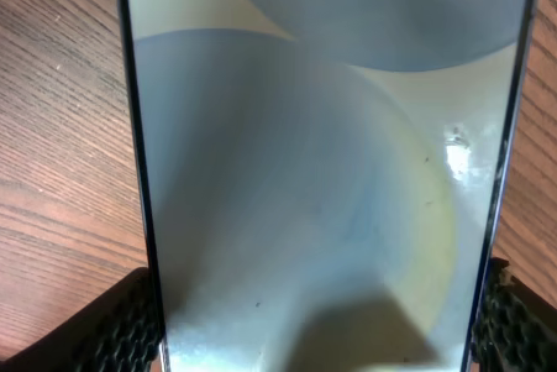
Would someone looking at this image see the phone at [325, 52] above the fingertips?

yes

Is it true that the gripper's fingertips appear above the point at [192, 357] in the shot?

yes

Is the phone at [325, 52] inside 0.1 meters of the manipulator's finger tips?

yes

